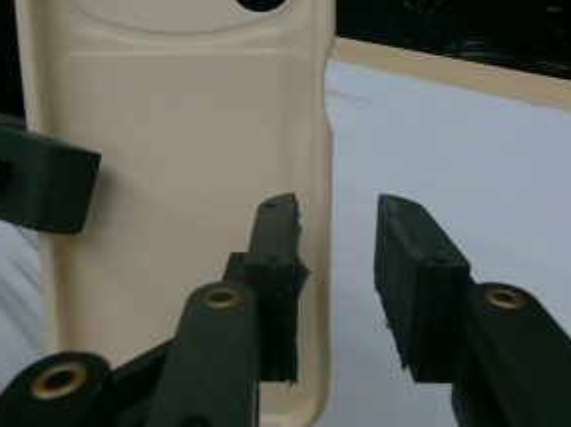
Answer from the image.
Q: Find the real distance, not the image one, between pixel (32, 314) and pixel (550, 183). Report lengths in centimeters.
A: approx. 34.7 cm
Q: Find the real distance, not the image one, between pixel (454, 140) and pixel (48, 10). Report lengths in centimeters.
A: approx. 29.7 cm
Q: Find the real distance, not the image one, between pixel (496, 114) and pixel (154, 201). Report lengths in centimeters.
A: approx. 33.5 cm
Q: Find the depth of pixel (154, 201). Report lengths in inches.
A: approx. 4.4 in
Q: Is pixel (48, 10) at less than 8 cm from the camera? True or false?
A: false
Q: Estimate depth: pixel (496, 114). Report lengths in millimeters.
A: approx. 358 mm
